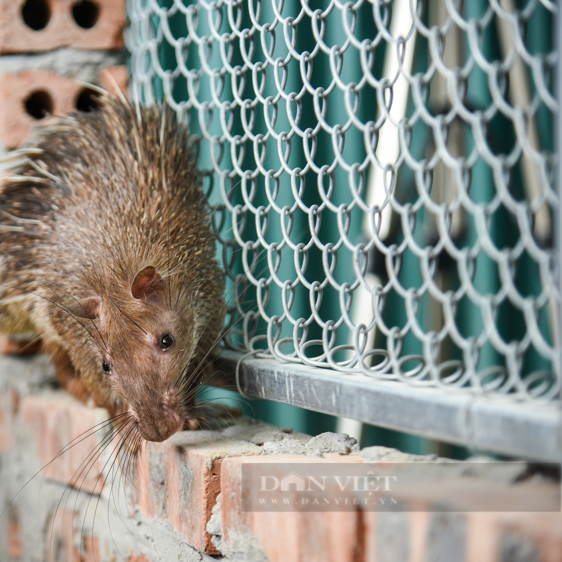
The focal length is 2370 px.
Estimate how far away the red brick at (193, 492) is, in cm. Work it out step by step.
Opposite edges: (241, 440), (198, 550)
Real size: about 8.7 cm
Size in the image = sqrt((241 - 198)^2 + (550 - 440)^2) = 118 px
Depth = focal length * real size / size in the image = 2370 * 8.7 / 118 = 174.7 cm
